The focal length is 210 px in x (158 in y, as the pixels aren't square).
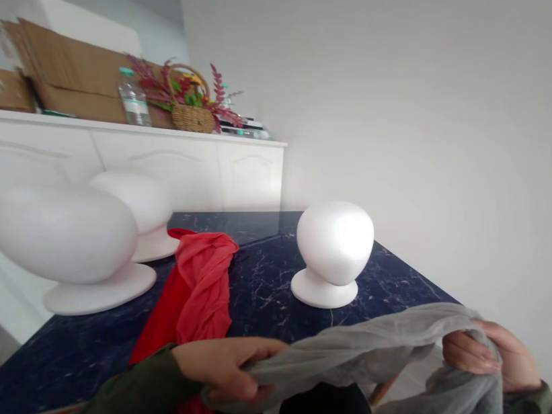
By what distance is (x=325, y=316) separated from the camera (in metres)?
0.397

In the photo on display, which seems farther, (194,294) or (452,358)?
(194,294)

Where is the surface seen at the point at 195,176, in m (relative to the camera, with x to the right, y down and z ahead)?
(-0.342, -0.172, 1.069)

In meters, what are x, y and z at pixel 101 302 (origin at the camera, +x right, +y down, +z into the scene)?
(-0.288, 0.218, 0.414)

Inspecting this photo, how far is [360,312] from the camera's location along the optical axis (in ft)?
1.307

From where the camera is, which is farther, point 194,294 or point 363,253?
point 194,294

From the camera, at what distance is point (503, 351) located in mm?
148

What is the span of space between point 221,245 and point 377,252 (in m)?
0.506

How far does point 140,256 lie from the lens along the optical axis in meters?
0.576

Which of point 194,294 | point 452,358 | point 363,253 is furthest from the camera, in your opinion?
point 194,294

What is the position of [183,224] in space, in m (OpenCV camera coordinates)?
(-0.338, 0.090, 0.894)

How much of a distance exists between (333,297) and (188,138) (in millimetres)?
924

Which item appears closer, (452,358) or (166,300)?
(452,358)

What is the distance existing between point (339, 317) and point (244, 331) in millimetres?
185

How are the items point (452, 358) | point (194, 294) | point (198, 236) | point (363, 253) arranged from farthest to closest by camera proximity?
point (198, 236) > point (194, 294) > point (363, 253) > point (452, 358)

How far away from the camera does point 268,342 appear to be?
0.237 m

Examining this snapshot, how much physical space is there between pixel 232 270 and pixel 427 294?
1.694ft

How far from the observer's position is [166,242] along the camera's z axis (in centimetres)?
64.8

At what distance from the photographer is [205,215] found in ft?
3.262

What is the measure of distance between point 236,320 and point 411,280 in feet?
1.522

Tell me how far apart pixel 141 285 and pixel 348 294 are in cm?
44.2

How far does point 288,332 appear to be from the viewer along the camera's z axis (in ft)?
1.197

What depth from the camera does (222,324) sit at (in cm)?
37.4
